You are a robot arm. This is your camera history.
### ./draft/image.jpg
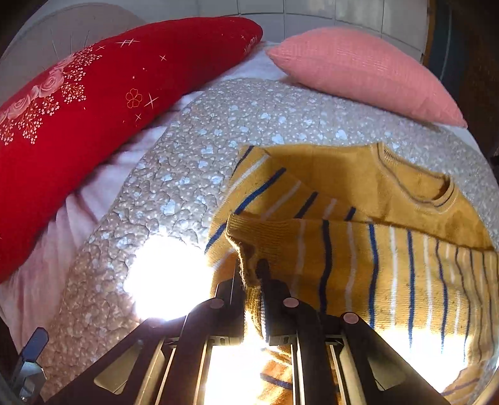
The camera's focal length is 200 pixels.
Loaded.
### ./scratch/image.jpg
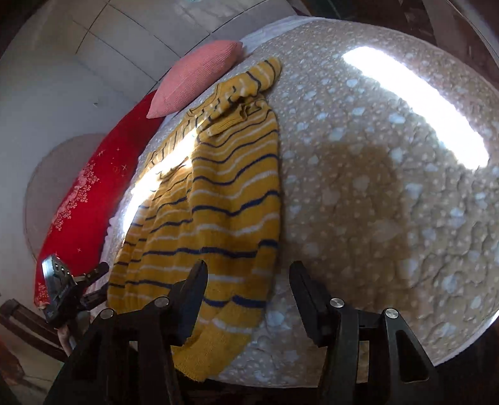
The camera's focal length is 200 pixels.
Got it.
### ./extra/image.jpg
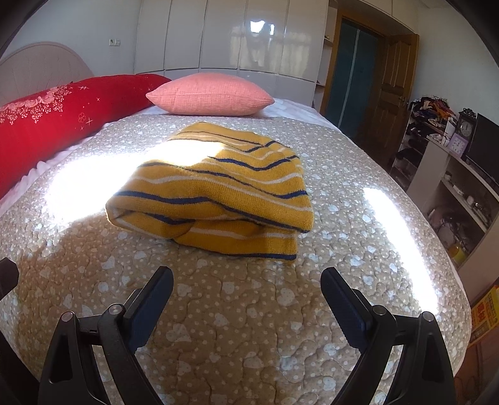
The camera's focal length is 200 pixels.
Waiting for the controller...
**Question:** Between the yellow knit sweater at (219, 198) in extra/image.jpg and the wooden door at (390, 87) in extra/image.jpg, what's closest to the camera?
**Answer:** yellow knit sweater

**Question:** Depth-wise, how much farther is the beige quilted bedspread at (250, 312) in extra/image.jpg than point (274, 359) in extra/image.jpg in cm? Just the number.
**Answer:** 2.9

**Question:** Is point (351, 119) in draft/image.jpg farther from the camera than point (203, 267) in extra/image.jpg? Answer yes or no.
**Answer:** Yes.

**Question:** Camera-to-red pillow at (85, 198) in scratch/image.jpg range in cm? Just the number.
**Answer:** 50.3

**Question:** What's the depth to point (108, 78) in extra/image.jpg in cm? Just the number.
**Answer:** 51.3

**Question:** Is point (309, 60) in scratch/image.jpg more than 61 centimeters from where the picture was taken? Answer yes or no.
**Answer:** No.

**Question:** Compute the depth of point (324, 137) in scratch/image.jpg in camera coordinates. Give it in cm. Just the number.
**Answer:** 16.4

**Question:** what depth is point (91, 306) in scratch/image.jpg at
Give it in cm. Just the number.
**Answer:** 24.2

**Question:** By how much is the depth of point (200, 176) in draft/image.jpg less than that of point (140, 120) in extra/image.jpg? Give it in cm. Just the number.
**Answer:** 28.9

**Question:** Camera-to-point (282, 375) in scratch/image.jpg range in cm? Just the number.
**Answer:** 9.3

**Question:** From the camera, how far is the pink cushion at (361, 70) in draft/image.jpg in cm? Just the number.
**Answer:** 23.6

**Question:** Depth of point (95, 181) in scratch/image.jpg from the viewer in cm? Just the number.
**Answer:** 53.7

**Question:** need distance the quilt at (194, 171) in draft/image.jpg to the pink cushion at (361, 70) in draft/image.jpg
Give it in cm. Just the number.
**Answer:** 32.2

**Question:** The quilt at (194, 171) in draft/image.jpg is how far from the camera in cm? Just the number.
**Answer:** 22.5

